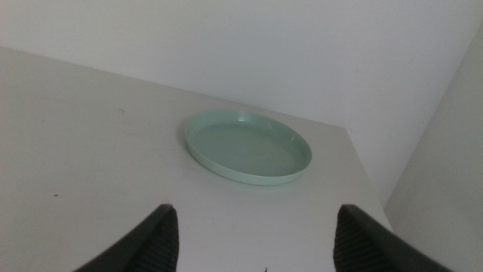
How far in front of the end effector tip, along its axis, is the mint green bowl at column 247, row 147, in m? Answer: ~0.371 m.
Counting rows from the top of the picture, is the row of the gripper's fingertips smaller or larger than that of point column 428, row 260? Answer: Smaller.
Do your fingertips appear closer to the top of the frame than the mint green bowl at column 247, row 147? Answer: No.
